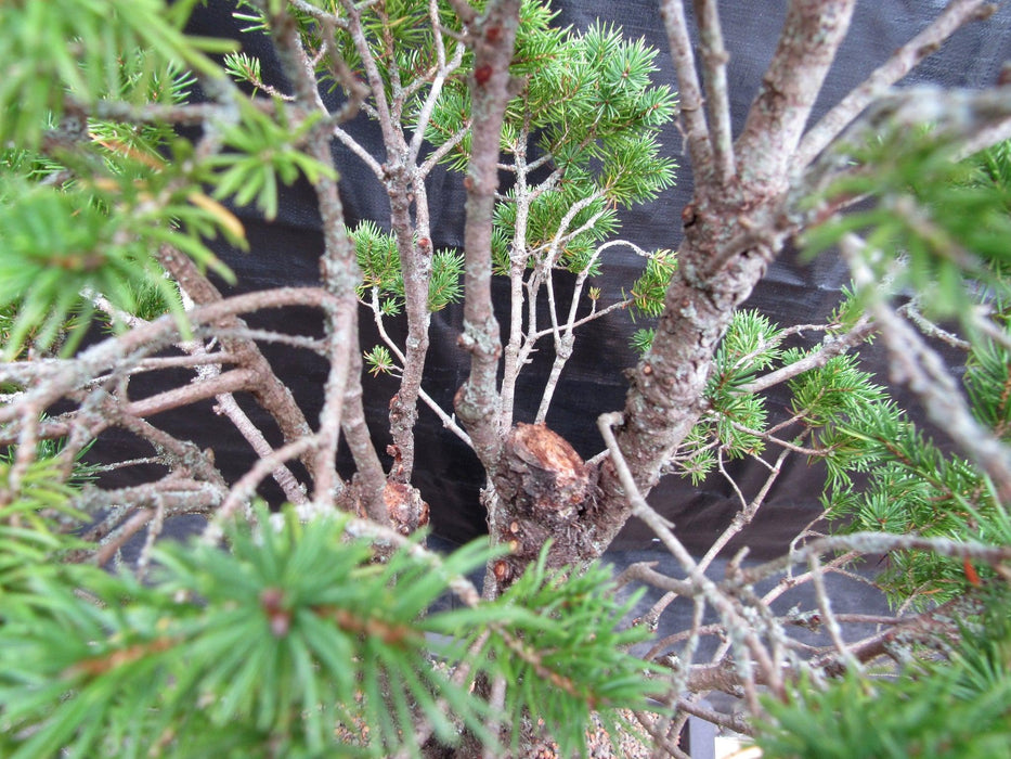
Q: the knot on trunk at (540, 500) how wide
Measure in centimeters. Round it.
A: Around 3cm.
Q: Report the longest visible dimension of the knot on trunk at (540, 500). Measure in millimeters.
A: Around 60mm.
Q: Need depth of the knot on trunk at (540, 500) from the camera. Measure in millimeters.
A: Around 247mm.
